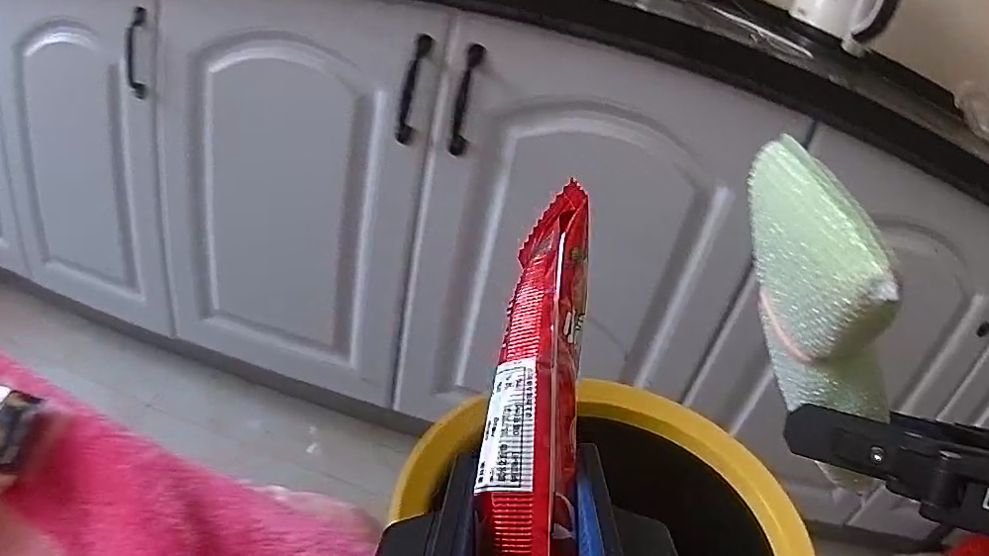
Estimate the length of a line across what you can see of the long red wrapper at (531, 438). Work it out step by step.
Actual span ≈ 1.7 cm
Opposite edges: (484, 436), (575, 441)
Span in the image = √((575 − 484)² + (441 − 436)²) = 91 px
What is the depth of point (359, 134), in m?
0.668
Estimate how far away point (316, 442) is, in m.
0.967
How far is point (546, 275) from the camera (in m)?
0.140
